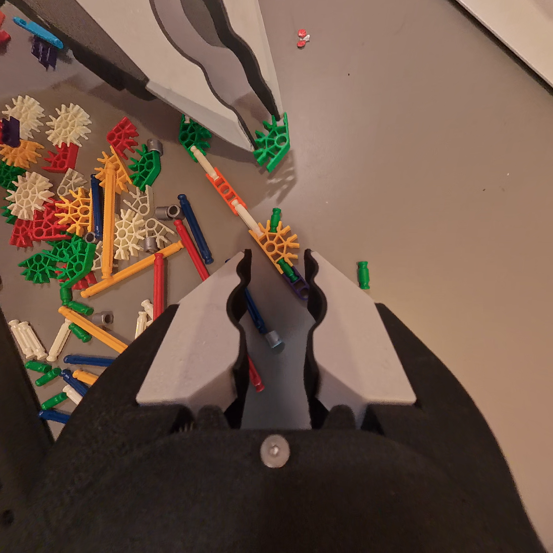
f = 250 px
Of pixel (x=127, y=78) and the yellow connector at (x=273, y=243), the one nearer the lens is pixel (x=127, y=78).
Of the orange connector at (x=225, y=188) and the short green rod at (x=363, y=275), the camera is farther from the orange connector.
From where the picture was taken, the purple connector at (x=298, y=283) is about 17 centimeters away.
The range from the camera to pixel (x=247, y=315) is 17 centimeters.
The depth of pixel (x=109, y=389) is 6 centimeters.
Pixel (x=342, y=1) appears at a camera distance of 18 centimeters.
